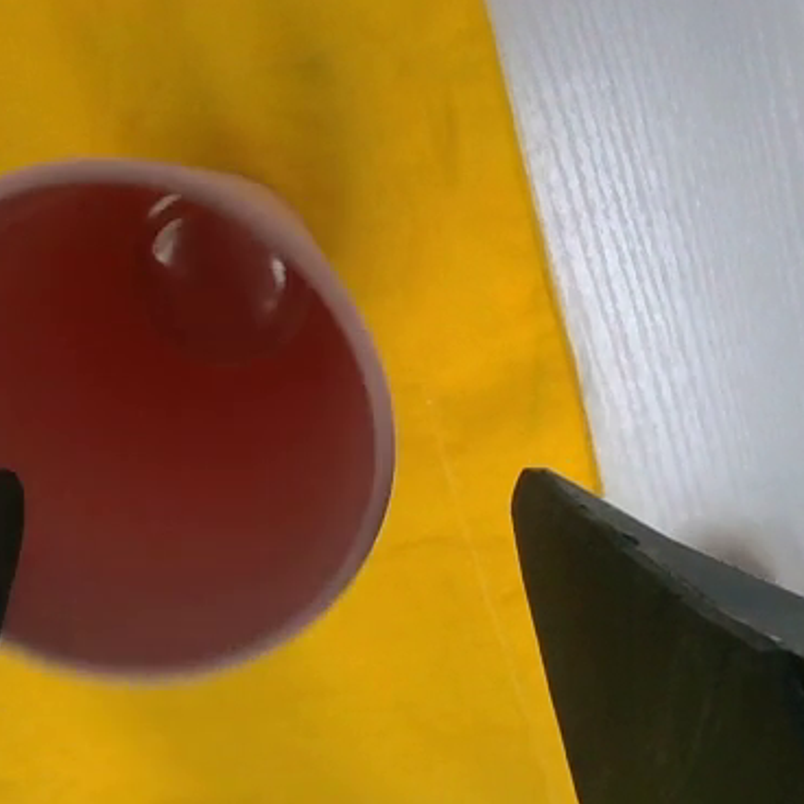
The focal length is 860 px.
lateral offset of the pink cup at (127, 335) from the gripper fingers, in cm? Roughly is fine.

left 4

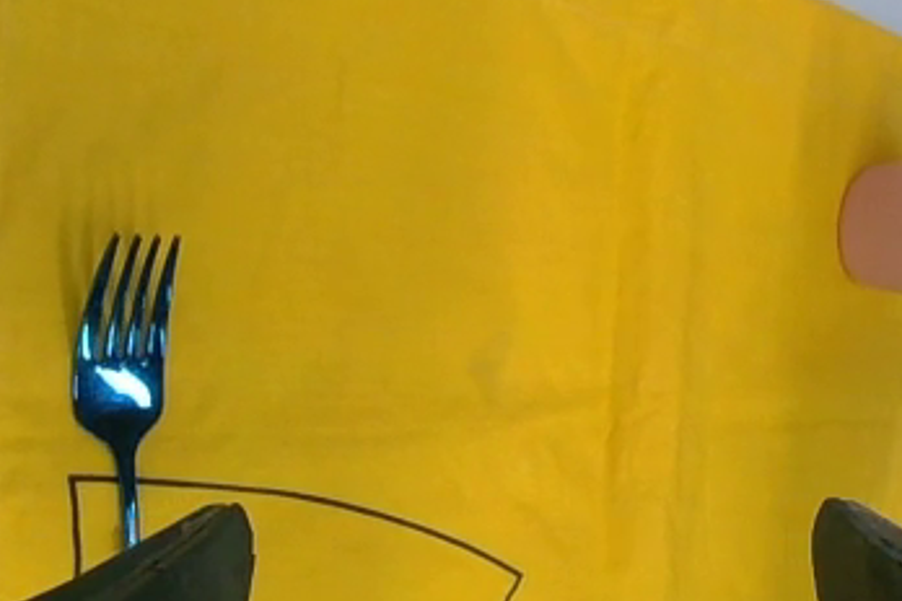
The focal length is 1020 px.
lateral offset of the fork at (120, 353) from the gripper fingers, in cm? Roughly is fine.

left 11

